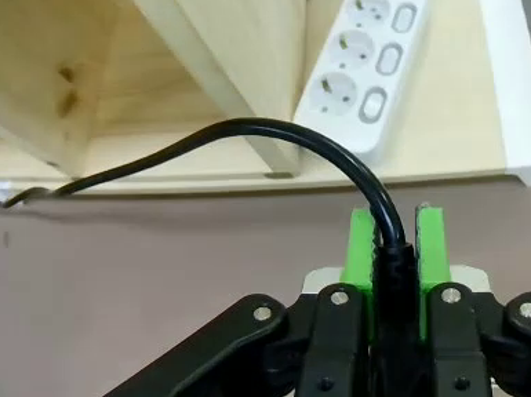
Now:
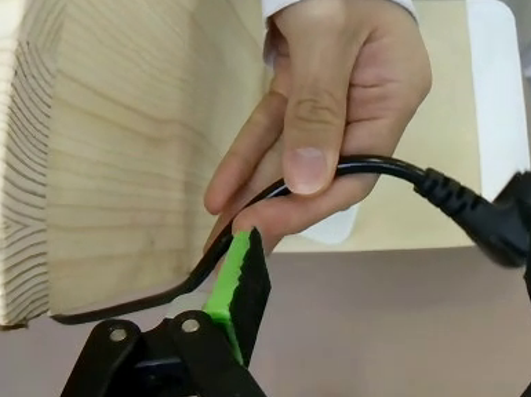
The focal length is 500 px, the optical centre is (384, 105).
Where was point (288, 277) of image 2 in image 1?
[327, 223]
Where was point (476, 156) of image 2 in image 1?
[496, 91]
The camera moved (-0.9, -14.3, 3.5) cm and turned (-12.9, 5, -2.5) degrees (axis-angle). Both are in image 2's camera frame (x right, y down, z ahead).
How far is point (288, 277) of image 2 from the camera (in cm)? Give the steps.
Same point in image 1: (327, 223)
Lens distortion: too large to triangulate
Estimated depth: about 40.2 cm
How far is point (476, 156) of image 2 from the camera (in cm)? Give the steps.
Same point in image 1: (496, 91)
Lens distortion: small
Corrected for the turn = (496, 91) rotated by (12.9, -5, 2.5) degrees = (457, -19)
Disparity in y = -19 - 156 = -175 px
Pixels from centre = -19 - 105 = -124 px
Depth = (focal length * move down - pixels from centre * move ahead) / disparity = (500 * (-14.3) - (-124) * 3.5) / (-175) = (-7150 - (-434)) / (-175) = -6716 / (-175) = 38.4 cm
